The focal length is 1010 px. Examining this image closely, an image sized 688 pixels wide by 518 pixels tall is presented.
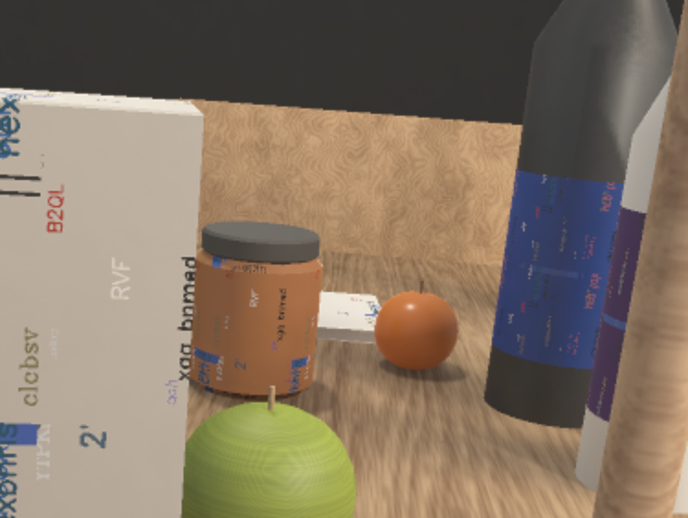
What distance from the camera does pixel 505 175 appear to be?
3.968 ft

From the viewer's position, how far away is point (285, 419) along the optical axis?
1.323 ft

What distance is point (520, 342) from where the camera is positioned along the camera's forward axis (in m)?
0.655

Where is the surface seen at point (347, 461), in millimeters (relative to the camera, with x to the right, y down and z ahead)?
(2, 83, 410)

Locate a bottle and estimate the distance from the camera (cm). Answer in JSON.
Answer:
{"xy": [577, 173], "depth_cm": 62.6}

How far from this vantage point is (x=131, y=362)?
0.269 m

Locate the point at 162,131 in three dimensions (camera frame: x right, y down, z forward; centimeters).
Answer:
(-4.6, -3.2, 25.9)

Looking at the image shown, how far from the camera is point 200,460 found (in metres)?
0.391

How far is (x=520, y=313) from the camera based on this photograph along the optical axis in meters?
0.654

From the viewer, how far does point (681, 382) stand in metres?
0.332

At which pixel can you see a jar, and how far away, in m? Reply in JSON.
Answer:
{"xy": [255, 309], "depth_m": 0.625}

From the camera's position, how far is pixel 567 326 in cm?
64.0

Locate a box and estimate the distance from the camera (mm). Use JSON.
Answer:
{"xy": [46, 414], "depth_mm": 267}
